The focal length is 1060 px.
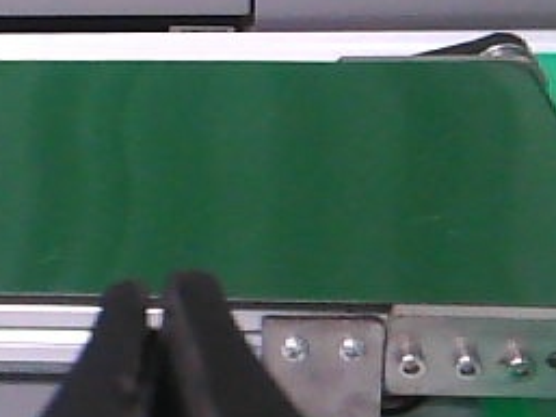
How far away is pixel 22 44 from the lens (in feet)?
1.925

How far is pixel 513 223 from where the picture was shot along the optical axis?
1.102 feet

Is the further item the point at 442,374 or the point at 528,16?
the point at 528,16

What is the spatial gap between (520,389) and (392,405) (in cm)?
4.0

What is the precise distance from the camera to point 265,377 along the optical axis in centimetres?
9.3

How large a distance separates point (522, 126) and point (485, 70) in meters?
0.041

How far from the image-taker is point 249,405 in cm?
8.8

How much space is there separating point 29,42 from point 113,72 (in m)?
0.199

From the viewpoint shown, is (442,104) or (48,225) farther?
(442,104)

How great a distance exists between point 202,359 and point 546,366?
0.736 ft

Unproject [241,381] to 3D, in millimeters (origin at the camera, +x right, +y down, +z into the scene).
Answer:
(-3, 14, 92)

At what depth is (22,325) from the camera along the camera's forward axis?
299mm

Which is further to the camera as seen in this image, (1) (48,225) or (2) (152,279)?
(1) (48,225)

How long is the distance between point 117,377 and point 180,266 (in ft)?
0.725

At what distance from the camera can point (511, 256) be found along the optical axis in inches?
12.64

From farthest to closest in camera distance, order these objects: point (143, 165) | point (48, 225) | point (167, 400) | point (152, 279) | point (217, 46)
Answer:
point (217, 46) → point (143, 165) → point (48, 225) → point (152, 279) → point (167, 400)

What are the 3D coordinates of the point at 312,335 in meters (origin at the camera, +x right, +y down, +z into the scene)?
(0.009, 0.034, 0.302)

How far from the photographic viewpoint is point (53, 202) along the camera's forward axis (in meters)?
0.337

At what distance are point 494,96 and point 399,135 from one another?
0.157ft

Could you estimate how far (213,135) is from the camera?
374mm

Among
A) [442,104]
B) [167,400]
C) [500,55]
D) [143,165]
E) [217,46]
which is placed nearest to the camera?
[167,400]

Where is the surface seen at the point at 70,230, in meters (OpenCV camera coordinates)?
(-0.063, 0.007, 0.325)

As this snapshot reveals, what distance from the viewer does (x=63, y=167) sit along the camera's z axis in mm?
354
